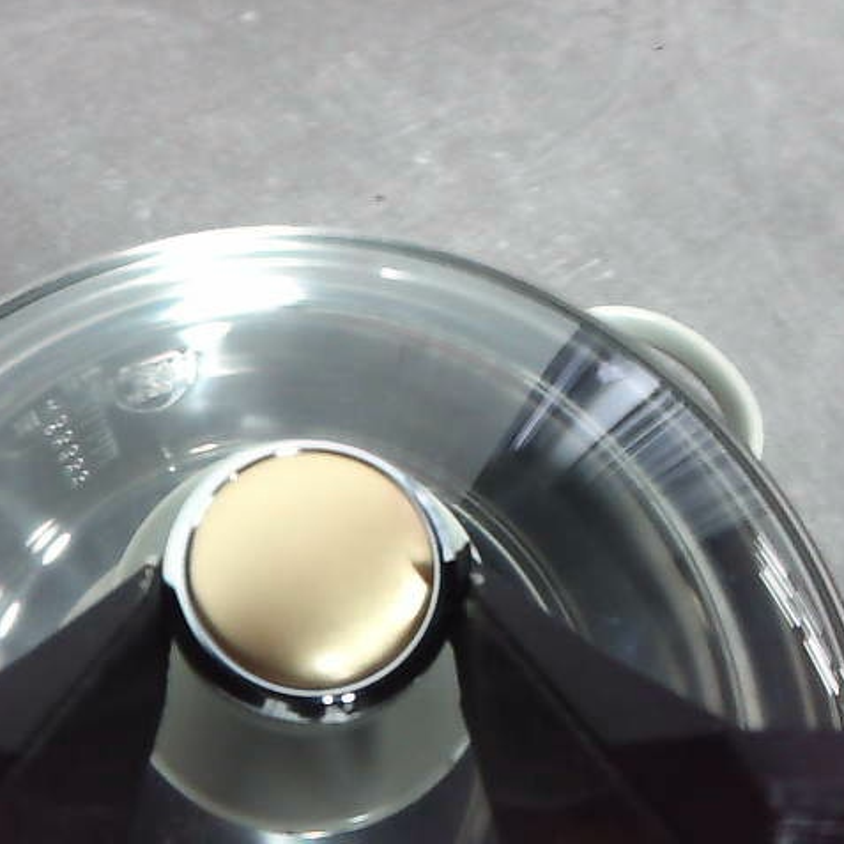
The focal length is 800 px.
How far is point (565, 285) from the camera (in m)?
0.413
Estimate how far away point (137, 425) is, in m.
0.229
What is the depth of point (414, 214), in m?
0.431
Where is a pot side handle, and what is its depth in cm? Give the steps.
Position in the image: (669, 340)
Opposite edges: (625, 306), (764, 427)
Size in pixels = √((764 − 625)² + (427 − 306)²) = 184 px
Actual size ≈ 5.4 cm
Distance from the camera = focal length × actual size ÷ size in pixels = 800 × 5.4 ÷ 184 = 23.5 cm
